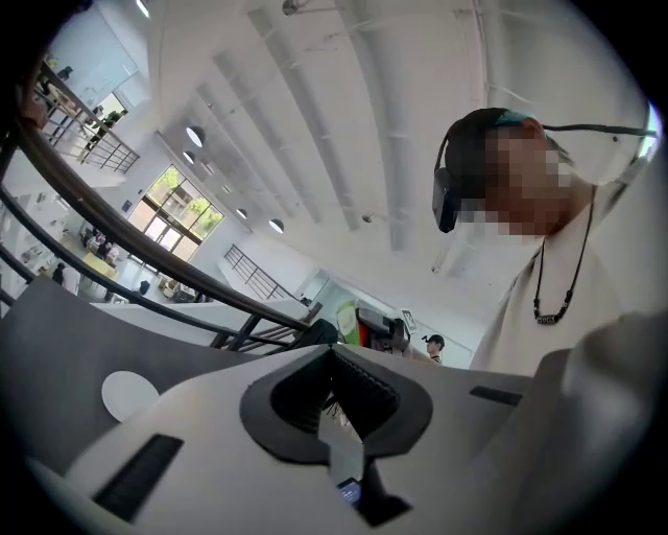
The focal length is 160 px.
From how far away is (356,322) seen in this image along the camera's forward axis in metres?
0.275
